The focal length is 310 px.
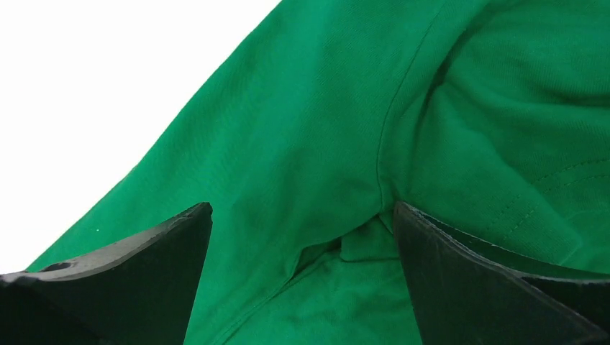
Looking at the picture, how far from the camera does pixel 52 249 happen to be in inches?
7.70

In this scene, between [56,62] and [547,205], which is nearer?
[547,205]

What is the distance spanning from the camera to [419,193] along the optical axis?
14.3cm

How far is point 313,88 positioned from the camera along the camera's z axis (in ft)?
0.481

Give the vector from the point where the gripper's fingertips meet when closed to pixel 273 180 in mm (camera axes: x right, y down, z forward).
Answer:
(-13, -14, 2)

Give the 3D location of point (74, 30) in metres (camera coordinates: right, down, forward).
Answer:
(-0.151, -0.095, 0.203)

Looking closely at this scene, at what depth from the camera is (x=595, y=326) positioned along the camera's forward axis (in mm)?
50

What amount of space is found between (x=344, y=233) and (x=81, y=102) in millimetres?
188

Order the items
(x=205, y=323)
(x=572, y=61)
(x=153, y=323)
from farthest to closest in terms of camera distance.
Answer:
(x=205, y=323)
(x=572, y=61)
(x=153, y=323)

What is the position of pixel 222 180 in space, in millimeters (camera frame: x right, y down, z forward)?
(-43, 3, 164)

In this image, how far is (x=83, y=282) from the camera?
63 mm

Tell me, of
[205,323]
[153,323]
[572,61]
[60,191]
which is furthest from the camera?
[60,191]

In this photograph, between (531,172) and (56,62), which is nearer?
(531,172)

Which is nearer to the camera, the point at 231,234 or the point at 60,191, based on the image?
the point at 231,234

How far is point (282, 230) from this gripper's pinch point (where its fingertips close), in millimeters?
15

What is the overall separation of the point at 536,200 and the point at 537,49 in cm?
6.5

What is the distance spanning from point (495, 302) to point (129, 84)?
214 mm

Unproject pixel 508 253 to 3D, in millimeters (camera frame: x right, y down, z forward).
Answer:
(57, 22, 86)

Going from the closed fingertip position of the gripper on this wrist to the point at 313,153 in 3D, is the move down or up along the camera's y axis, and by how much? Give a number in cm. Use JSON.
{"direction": "up", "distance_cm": 2.7}

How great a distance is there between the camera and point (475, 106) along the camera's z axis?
5.55 inches

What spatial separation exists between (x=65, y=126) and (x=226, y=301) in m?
0.160

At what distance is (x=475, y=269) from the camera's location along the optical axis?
3.04 inches

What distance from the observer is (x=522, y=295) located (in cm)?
6.1

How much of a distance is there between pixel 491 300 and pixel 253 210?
109 mm

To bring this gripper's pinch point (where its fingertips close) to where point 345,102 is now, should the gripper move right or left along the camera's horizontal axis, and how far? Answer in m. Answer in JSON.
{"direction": "right", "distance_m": 0.021}

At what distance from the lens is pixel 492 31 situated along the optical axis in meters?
0.141
